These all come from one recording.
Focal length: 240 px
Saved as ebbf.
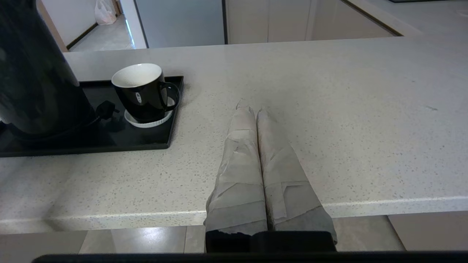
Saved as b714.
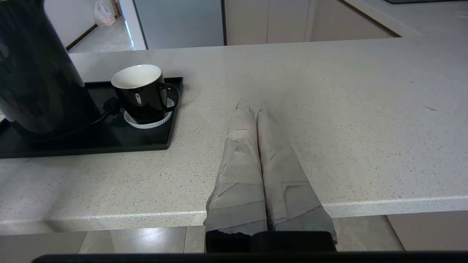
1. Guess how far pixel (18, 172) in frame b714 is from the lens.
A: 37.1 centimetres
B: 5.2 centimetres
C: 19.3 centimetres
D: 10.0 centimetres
A
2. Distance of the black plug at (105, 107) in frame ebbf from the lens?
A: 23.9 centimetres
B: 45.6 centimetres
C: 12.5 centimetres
B
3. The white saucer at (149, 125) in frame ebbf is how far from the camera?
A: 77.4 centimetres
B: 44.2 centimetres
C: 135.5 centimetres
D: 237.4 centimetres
B
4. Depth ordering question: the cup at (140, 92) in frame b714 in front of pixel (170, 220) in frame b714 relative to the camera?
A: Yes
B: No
B
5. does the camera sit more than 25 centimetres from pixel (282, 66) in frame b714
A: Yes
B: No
A
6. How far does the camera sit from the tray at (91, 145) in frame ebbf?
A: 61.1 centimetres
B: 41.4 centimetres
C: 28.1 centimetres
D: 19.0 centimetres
B
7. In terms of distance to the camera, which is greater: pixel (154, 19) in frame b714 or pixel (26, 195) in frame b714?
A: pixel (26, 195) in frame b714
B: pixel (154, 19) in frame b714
B
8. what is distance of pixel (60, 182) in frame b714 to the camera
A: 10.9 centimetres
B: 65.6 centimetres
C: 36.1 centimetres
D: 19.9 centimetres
C
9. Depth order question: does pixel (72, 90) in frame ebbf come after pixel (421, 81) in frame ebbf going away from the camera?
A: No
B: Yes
A
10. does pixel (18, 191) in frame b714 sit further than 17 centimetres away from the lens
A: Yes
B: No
A
